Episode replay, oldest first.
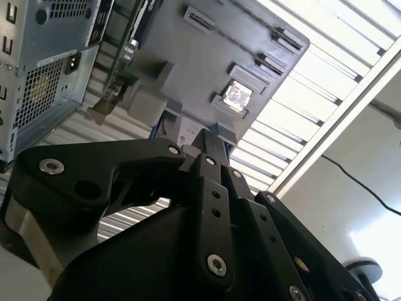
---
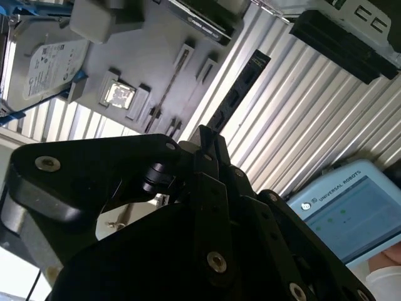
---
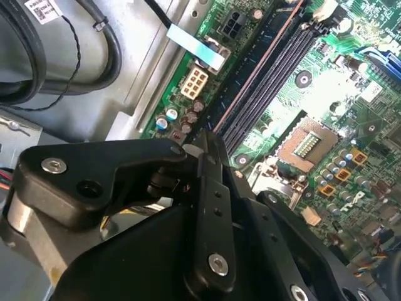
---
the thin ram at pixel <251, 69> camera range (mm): 149
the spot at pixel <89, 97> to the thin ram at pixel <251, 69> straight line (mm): 114
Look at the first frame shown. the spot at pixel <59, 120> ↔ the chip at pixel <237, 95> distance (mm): 235
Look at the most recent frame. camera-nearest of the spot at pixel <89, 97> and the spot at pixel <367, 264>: spot at pixel <89, 97>
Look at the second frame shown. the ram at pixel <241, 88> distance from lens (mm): 141
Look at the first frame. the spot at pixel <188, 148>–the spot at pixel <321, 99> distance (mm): 308
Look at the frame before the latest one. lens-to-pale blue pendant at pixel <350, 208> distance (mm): 433
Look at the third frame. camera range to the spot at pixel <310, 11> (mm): 142
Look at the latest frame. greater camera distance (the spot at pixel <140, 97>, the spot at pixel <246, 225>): spot at pixel <140, 97>
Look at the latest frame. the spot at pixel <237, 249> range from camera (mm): 78
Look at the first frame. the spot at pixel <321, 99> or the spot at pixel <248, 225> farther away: spot at pixel <321, 99>
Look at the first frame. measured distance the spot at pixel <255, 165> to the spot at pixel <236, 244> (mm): 354
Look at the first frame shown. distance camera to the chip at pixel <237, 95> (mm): 346
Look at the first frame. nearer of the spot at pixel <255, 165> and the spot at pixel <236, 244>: spot at pixel <236, 244>
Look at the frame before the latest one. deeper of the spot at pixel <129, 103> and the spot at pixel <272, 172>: spot at pixel <272, 172>
